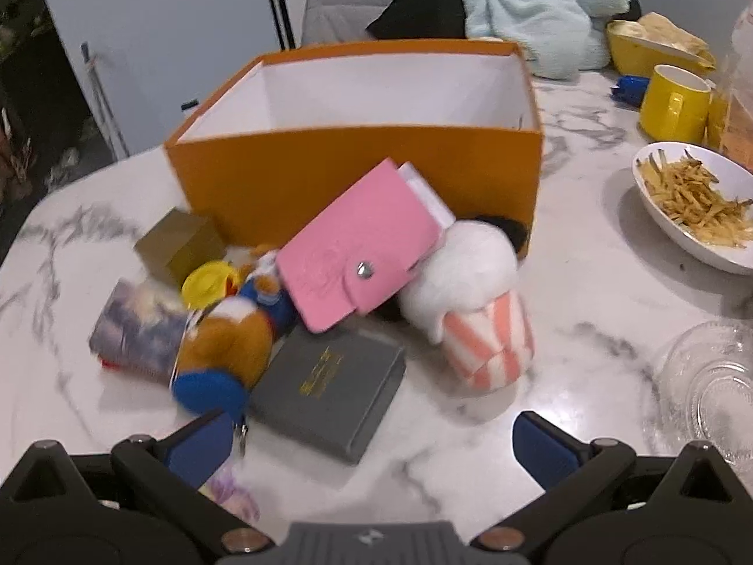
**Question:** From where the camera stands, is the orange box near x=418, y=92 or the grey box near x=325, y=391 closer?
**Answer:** The grey box.

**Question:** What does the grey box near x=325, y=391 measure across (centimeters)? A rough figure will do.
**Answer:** 8 cm.

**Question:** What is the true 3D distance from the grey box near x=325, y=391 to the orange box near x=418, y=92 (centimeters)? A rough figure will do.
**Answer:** 35 cm.

